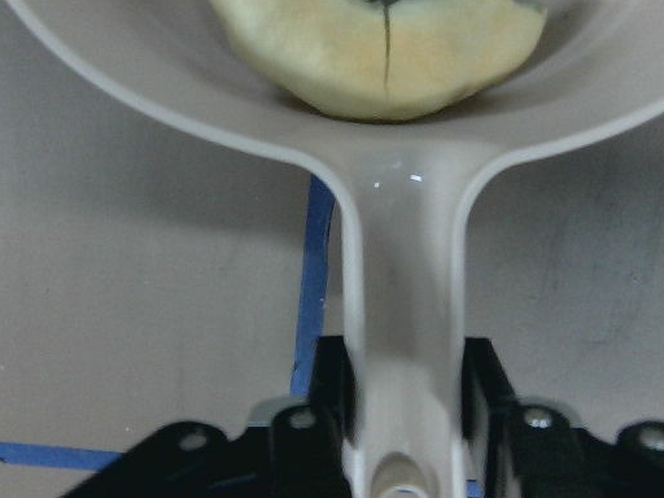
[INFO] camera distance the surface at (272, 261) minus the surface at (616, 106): 7.8 cm
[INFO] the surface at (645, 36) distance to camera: 17.0 cm
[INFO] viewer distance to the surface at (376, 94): 16.5 cm
